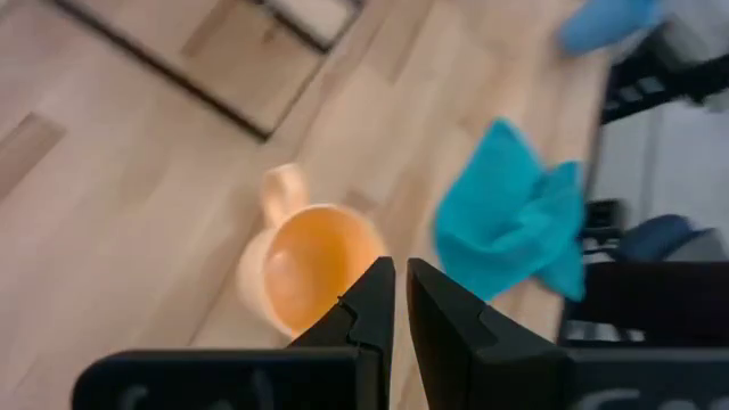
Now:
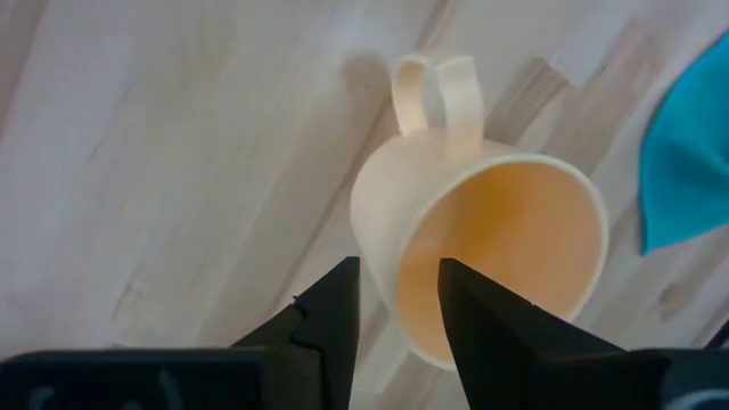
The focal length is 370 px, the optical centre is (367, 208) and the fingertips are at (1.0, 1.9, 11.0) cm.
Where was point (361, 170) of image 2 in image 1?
[244, 254]
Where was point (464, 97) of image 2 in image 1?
[294, 184]
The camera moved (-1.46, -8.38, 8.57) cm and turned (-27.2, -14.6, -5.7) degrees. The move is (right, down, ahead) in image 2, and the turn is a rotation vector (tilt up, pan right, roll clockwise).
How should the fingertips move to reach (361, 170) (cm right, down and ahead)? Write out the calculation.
In image 1: (244, 254)
Lens distortion: small
Without the rotation = (244, 254) rotated by (27.2, 14.6, 5.7) degrees = (345, 66)
Parallax in y = 66 - 170 = -104 px
Pixels from centre = 66 - 208 = -142 px
Depth = (focal length * move down - pixels from centre * move ahead) / parallax = (370 * (-8.38) - (-142) * 8.57) / (-104) = (-3100.6 - (-1216.94)) / (-104) = -1883.66 / (-104) = 18.1 cm
Right of the camera = (x - centre x) * depth / focal length = (361 - 367) * 18.1 / 370 = -0.3 cm
Down from the camera = (y - centre y) * depth / focal length = (170 - 208) * 18.1 / 370 = -1.9 cm
Offset = (right, down, depth) - fingertips = (-0.3, -1.9, 18.1) - (1.0, 1.9, 11.0) = (-1.3, -3.8, 7.1) cm
Between the fingers? no
